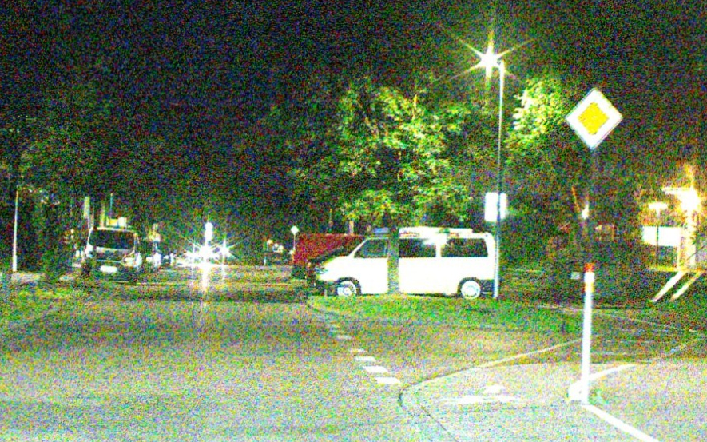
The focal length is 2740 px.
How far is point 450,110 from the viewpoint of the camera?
7119cm

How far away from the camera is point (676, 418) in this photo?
24.2m

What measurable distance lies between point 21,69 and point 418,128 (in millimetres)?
25818

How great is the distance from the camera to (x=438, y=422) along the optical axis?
2346 centimetres

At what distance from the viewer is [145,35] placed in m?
59.3

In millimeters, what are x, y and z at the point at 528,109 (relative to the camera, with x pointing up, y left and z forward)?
(2899, -4582, 71857)

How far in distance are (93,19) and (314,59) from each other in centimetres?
2242

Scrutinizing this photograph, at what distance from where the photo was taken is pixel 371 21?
228 ft

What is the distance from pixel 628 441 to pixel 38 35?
28.3 m

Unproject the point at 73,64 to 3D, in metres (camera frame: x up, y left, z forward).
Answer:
(3.24, 5.85, 57.03)

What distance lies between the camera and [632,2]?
62.7 meters

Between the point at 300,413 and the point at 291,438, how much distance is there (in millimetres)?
3232

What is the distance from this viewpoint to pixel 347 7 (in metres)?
73.4

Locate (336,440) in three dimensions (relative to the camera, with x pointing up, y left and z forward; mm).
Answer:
(-1691, 127, 21242)

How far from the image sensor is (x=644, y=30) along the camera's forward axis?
204ft

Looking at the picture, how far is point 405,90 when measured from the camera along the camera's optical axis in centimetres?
6978

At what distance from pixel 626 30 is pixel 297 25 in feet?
36.4

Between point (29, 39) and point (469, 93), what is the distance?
28.2 m
